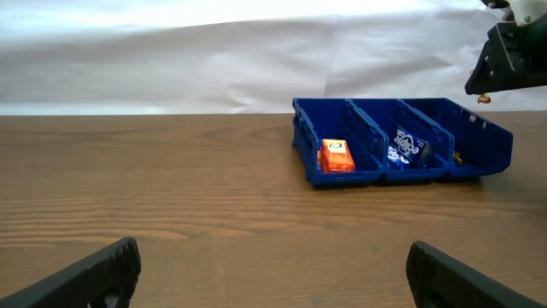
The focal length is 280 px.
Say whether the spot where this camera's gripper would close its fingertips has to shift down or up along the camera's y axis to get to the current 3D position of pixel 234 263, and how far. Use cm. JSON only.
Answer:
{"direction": "down", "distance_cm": 8.0}

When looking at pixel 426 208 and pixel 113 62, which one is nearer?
pixel 426 208

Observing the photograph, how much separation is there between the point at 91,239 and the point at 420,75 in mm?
659

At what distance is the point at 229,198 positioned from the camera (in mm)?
382

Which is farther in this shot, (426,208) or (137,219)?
(426,208)

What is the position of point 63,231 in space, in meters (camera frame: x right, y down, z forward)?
(-0.238, 0.089, 0.320)

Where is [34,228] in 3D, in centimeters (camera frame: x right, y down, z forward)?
(-27.3, 8.6, 32.2)

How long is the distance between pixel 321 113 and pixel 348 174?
0.142 meters

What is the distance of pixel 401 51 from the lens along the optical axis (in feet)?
1.846

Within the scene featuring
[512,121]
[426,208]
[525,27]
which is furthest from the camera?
[512,121]

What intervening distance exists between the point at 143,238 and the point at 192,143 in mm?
222

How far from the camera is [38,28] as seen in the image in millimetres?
491

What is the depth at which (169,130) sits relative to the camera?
0.544 metres

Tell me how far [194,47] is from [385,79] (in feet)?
1.312

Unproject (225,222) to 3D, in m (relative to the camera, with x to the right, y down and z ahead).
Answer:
(-0.052, 0.084, 0.345)

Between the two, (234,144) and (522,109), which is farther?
(522,109)

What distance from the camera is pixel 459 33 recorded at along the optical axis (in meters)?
0.556

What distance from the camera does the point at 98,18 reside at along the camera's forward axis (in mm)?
488

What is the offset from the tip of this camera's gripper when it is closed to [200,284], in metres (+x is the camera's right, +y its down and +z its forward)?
(-0.066, 0.092, 0.175)

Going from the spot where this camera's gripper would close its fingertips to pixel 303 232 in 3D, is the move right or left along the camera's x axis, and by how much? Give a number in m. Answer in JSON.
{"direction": "right", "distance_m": 0.044}

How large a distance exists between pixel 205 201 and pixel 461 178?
0.401 meters

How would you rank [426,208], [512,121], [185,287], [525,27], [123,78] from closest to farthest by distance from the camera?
[185,287] → [525,27] → [426,208] → [123,78] → [512,121]

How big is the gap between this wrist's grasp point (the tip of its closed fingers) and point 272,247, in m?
0.228

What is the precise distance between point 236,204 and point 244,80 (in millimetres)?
293

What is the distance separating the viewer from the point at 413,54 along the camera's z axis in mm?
569

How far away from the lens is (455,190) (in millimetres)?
416

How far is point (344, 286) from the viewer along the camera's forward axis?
276mm
